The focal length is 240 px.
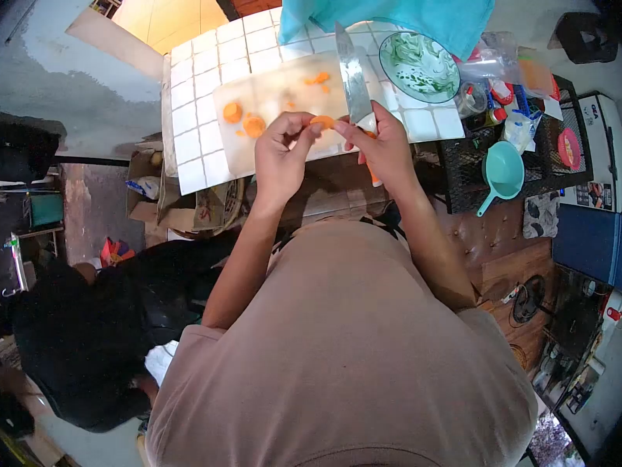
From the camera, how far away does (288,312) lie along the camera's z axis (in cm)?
24.6

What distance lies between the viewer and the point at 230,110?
18.70 inches

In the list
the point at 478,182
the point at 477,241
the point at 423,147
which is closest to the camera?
the point at 478,182

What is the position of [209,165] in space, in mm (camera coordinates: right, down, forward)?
(-246, -164, 525)

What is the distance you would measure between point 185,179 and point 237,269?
34.3 centimetres

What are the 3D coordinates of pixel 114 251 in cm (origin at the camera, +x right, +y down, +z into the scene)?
(-161.7, 16.2, 147.2)

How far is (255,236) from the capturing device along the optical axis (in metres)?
0.33

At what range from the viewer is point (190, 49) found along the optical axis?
0.47 metres

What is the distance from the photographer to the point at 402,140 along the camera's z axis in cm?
27.9

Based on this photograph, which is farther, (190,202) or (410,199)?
(190,202)

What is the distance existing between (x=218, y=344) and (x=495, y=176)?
81.7cm

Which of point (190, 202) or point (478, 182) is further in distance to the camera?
point (190, 202)

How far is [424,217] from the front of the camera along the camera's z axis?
302mm

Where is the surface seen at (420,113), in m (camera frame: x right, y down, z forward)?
(0.261, -0.282, 0.469)

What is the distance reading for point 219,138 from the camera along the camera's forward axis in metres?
0.51

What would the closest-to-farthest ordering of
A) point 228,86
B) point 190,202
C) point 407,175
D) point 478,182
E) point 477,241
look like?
point 407,175
point 228,86
point 478,182
point 190,202
point 477,241

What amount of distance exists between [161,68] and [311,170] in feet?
3.62

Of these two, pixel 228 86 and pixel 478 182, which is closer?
pixel 228 86

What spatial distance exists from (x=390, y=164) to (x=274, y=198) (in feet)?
0.52

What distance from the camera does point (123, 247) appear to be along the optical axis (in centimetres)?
146.1

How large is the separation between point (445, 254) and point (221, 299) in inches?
13.67

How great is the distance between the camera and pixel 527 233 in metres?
0.89

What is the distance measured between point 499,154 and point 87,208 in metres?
2.91
